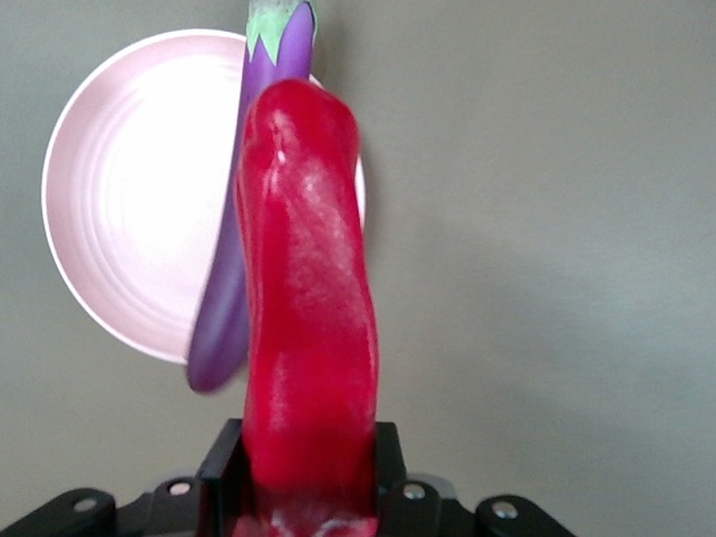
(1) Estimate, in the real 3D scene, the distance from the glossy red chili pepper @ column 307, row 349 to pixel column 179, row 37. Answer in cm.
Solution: Approximately 25 centimeters.
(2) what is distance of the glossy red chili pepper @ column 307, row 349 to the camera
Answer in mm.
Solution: The depth is 122 millimeters.
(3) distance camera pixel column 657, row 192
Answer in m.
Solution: Looks like 0.31 meters.
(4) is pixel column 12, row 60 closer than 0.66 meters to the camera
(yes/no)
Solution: Yes
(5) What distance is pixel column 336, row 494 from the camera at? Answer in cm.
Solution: Estimated at 13 centimeters.
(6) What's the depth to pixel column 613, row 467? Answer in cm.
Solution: I'd estimate 32 centimeters.
